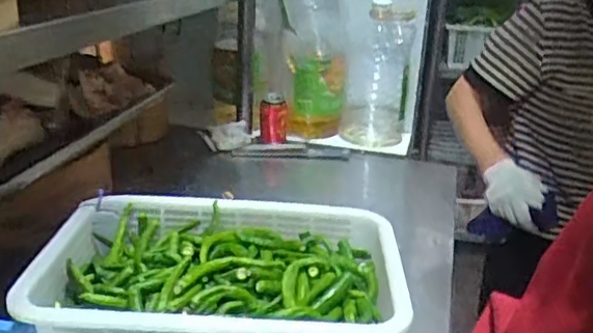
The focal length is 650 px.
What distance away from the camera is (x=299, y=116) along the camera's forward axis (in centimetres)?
162.6

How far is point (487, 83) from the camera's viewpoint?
127.5cm

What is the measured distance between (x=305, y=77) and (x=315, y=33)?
108 millimetres

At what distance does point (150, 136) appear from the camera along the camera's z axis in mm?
1659

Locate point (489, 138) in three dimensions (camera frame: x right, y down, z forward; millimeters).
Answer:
(407, -59, 1352)

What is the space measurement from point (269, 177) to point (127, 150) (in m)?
0.377

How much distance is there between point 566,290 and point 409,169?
1299 millimetres

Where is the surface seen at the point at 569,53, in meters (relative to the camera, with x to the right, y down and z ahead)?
(0.473, -0.196, 1.107)

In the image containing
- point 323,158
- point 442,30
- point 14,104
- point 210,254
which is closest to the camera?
point 210,254

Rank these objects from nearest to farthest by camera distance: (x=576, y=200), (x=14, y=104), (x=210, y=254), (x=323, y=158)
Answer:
1. (x=210, y=254)
2. (x=14, y=104)
3. (x=576, y=200)
4. (x=323, y=158)

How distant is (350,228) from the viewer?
919mm

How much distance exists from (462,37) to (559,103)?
53.66 inches

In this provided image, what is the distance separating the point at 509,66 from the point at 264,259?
0.739 m

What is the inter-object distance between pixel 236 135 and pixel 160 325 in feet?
3.095

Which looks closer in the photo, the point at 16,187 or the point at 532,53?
the point at 16,187

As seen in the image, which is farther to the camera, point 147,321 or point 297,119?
point 297,119

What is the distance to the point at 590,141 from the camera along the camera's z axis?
3.745 feet

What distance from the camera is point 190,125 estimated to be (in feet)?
6.437

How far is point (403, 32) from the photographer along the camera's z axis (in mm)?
1513

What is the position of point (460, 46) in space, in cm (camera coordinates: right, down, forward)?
(62.5, -45.9, 245.1)

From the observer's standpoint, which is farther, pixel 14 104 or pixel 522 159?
pixel 522 159

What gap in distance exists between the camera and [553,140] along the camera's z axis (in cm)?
116.6

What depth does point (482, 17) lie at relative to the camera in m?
2.431
